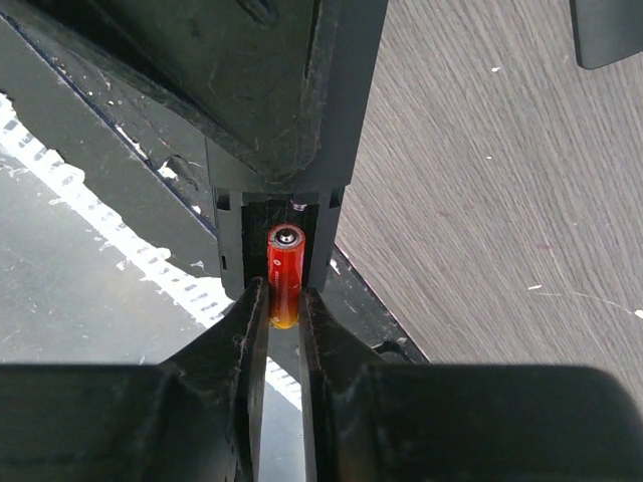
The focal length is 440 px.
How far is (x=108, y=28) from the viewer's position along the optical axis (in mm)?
66

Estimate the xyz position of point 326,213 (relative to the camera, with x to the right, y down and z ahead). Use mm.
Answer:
(1, -8, 124)

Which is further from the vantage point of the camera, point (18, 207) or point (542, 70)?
point (18, 207)

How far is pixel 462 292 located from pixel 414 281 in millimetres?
36

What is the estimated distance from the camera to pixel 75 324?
341mm

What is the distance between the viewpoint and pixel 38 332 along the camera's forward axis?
0.349 m

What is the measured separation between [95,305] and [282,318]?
0.249m

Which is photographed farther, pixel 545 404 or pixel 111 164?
pixel 111 164

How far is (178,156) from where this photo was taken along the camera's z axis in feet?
0.844

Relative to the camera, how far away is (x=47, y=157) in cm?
25.5

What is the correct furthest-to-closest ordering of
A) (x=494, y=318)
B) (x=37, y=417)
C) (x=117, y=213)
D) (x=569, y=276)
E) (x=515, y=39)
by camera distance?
(x=494, y=318) > (x=569, y=276) > (x=117, y=213) > (x=515, y=39) > (x=37, y=417)

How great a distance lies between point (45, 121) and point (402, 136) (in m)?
0.206

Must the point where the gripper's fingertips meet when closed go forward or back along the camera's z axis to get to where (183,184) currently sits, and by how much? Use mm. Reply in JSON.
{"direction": "forward", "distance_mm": 120}

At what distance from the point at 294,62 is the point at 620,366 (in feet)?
1.294

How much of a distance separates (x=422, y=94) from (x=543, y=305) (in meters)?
0.186

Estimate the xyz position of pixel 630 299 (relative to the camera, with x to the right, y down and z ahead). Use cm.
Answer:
(21.6, 4.1, 31.8)

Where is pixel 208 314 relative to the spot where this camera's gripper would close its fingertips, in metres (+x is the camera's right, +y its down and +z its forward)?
(-0.074, 0.040, 0.182)

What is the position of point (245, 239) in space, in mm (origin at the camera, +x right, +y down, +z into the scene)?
(-23, 0, 131)

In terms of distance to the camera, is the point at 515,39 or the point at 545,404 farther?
the point at 515,39

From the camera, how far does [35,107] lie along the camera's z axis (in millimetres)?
237

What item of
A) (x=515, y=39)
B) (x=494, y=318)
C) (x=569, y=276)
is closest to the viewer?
(x=515, y=39)

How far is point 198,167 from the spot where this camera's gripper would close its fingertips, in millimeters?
144

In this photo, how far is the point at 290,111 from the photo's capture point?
85 mm

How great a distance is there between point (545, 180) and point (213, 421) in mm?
265

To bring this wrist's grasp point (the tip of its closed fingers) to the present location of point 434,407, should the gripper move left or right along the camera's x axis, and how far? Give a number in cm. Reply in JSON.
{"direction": "right", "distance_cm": 2.2}

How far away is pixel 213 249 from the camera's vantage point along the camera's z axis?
0.294m

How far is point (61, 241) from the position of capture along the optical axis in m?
0.292
